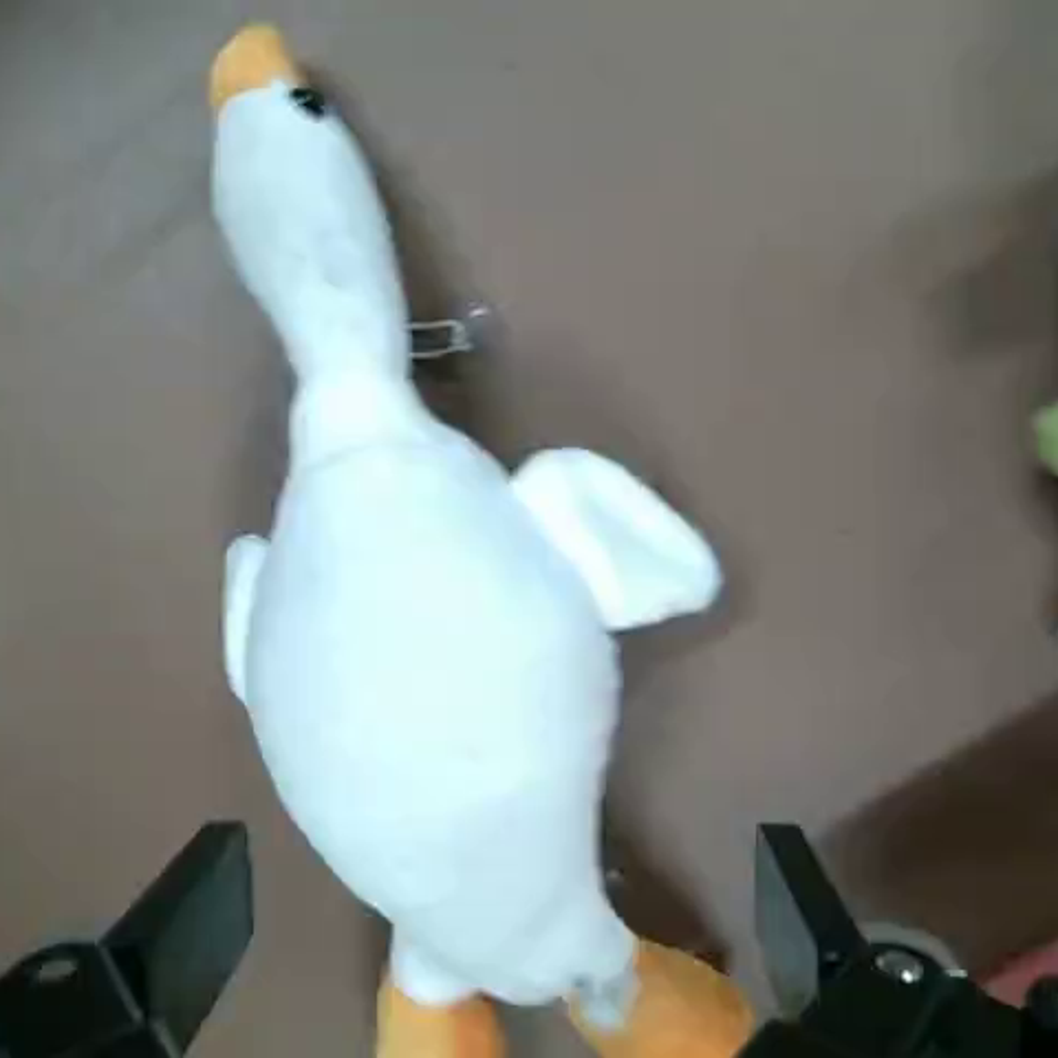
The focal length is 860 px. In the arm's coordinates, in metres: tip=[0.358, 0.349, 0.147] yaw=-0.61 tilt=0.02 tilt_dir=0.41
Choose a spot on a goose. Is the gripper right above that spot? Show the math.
Goose: pixel (424, 708)
Spot straight below the gripper: (522, 717)
Offset right in the picture ≈ -0.024 m
Offset up in the picture ≈ 0.005 m
Picture right, in the arm's axes = (cos(yaw), sin(yaw)) = (cos(-0.61), sin(-0.61)) = (0.820, -0.573)
Picture up, in the arm's axes = (-sin(yaw), cos(yaw)) = (0.573, 0.820)
Move = offset right × picture right + offset up × picture up = -0.024 × (0.820, -0.573) + 0.005 × (0.573, 0.820) = (-0.017, 0.018) m
Goal = tip + move = (0.358, 0.349) + (-0.017, 0.018) = (0.341, 0.367) m
Distance to move = √((-0.017)² + 0.018²) = 0.025 m
Lined up (within 0.02 m)? 0.025 ≥ 0.02, so no
